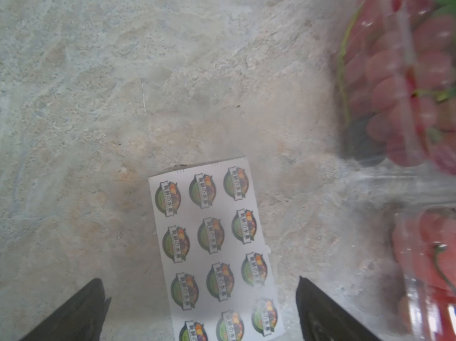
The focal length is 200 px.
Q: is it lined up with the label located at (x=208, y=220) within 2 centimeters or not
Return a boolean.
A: true
